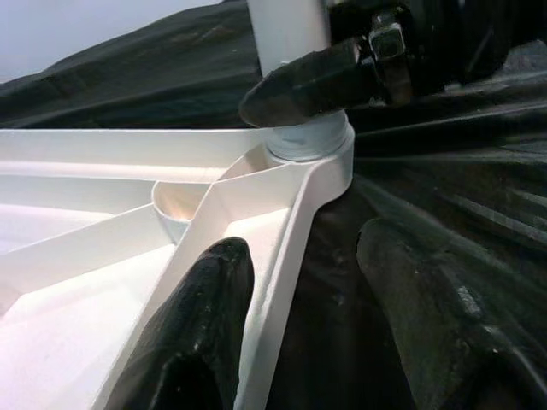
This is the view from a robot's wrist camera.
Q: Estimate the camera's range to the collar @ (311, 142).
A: 16.4 cm, roughly.
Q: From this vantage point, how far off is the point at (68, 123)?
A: I'd estimate 28.9 cm.
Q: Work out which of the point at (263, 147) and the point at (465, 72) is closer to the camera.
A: The point at (465, 72) is nearer the lens.
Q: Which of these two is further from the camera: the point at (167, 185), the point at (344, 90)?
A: Farther: the point at (167, 185)
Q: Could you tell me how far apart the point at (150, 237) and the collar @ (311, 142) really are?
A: Around 10.1 cm.
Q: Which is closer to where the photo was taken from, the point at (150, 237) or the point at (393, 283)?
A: Should be the point at (393, 283).
